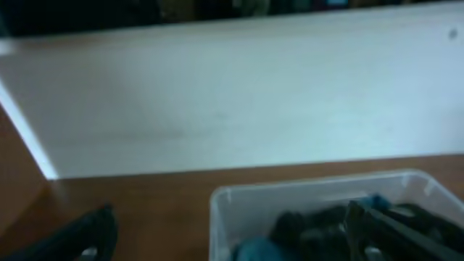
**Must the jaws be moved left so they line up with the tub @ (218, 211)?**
Yes.

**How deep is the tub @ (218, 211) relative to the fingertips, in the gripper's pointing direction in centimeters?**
Around 23.6 centimetres.

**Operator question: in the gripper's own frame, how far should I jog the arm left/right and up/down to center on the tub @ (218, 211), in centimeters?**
Left: 2.4 centimetres; down: 23.4 centimetres.

